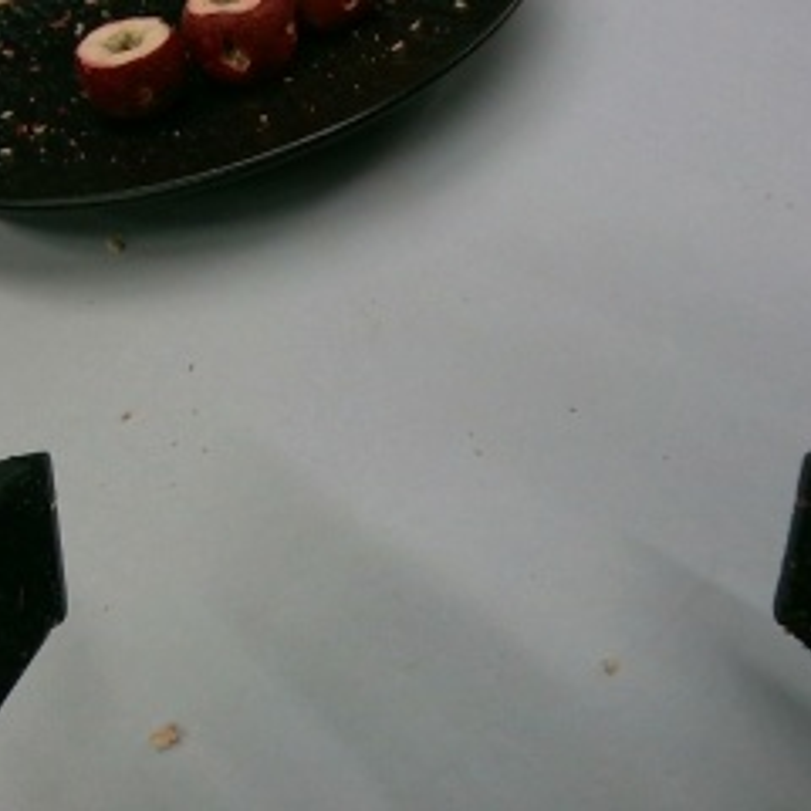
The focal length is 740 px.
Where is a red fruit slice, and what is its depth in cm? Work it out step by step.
Position in the image: (130, 52)
Opposite edges: (79, 67), (184, 67)
Size in the image = 184 - 79 = 105 px
Real size ≈ 2.7 cm
Depth = focal length × real size / size in the image = 740 × 2.7 / 105 = 19.0 cm
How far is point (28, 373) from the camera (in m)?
0.17
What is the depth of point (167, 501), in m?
0.14
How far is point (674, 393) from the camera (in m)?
0.13
